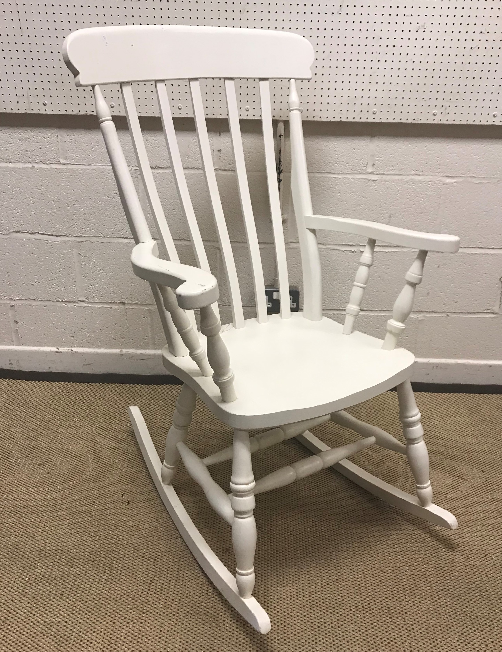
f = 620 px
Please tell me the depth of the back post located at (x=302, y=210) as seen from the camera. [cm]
133.8 cm
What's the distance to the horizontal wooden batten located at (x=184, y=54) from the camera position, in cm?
119.9 cm
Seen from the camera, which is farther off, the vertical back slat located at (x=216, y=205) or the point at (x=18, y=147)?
the point at (x=18, y=147)
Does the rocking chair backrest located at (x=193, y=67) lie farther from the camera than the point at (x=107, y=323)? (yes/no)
no
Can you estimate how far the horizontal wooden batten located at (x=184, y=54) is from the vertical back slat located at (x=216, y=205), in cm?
29.5 cm
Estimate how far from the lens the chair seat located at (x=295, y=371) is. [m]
1.152 m
